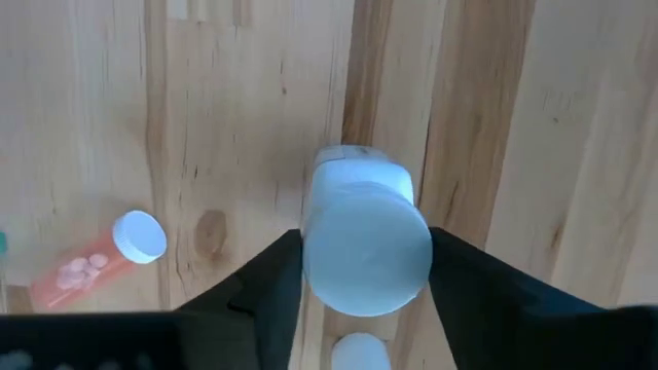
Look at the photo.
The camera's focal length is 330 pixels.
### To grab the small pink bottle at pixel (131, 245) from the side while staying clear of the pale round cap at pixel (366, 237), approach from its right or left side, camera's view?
left

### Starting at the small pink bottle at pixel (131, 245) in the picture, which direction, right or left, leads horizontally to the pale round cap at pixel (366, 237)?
right

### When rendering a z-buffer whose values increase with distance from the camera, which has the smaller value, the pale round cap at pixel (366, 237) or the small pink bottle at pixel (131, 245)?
the pale round cap

